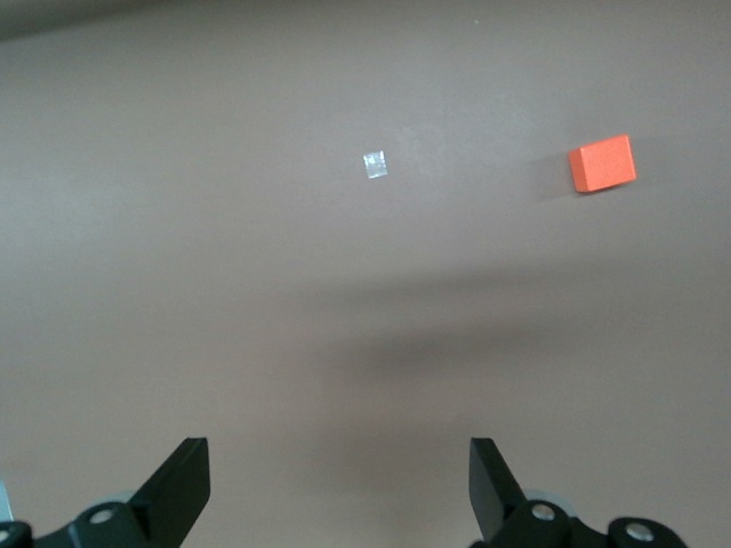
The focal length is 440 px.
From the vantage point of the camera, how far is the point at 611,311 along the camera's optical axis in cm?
53.7

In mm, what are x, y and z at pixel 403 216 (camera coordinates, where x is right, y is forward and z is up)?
(43, 556, 79)

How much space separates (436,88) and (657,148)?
26.0cm

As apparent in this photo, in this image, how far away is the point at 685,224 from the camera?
50.7 centimetres

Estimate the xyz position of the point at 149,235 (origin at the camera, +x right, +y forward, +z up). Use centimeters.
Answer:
(-30.7, 61.5, 6.1)

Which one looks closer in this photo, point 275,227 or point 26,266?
point 275,227

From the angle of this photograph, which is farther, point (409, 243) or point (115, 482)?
point (115, 482)

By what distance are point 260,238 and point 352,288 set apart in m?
0.139

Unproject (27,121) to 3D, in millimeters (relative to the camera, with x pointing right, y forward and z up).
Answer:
(-476, 613, 220)

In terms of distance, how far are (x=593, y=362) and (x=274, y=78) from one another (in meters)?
0.534

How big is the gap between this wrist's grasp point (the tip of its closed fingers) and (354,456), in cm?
49.8

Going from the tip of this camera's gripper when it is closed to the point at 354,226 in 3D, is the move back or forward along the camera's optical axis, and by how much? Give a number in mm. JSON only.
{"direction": "forward", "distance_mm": 404}

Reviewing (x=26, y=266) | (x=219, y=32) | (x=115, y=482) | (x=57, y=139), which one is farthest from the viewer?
(x=115, y=482)

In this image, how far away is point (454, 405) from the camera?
589mm

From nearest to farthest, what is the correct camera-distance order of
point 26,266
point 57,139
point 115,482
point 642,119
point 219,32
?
1. point 642,119
2. point 219,32
3. point 57,139
4. point 26,266
5. point 115,482

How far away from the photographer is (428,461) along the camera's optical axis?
609 millimetres

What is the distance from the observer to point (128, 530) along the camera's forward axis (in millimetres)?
98

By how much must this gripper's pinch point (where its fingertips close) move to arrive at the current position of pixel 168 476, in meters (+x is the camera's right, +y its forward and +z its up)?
(-0.045, -0.043, 0.008)

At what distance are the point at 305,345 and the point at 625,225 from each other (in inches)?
16.84

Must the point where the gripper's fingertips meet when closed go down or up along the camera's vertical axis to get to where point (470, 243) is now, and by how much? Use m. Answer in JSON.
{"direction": "up", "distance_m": 0.106}

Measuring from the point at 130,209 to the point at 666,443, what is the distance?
773 mm

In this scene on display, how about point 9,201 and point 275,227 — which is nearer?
point 275,227

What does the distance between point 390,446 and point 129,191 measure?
506 mm

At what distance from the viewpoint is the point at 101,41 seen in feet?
1.889

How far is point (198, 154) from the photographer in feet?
1.912

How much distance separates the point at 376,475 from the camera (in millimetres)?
626

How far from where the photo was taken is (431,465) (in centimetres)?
61.0
